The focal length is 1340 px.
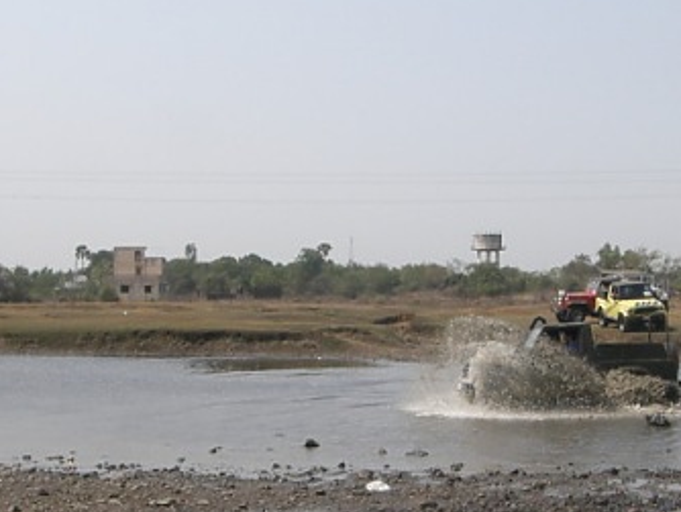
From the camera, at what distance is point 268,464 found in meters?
18.6

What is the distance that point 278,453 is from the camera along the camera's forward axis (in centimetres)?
1977

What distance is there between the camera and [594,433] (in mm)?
21911

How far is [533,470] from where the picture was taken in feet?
57.0

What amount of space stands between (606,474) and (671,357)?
11.7m

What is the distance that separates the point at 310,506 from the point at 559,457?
5842 mm

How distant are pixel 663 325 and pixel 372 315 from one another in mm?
17107

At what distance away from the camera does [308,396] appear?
98.2ft

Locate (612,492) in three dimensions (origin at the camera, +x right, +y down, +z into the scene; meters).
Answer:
(3.13, 2.72, 15.14)

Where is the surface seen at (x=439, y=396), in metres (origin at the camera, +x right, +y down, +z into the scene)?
(2.11, 3.00, 28.34)

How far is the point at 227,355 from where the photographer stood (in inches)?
1811

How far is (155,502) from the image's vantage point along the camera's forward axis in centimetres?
1410

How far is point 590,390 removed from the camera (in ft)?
84.8

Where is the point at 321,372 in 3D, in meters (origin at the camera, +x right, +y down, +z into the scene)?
(-0.54, 3.32, 38.00)

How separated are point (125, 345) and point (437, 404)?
24.3m

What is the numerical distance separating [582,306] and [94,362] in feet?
56.6

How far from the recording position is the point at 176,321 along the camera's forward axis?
182ft
